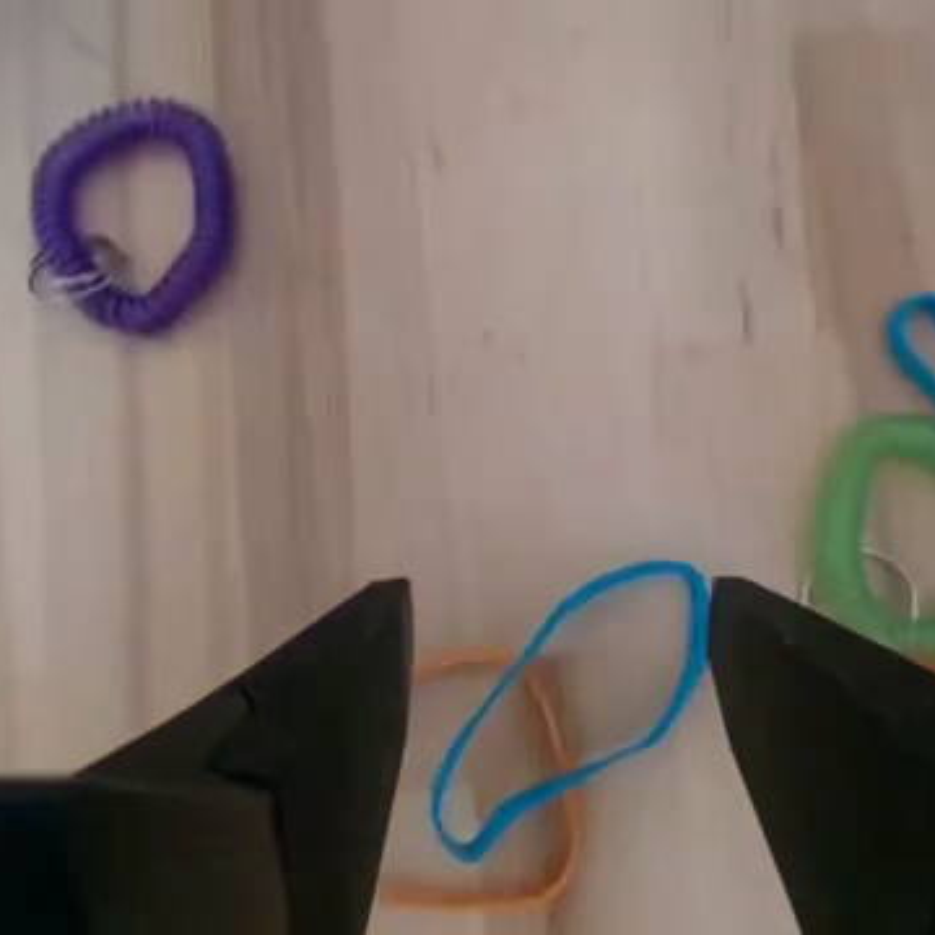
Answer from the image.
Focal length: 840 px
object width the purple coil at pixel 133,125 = 4.6 centimeters.
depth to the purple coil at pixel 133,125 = 19.2 centimeters.
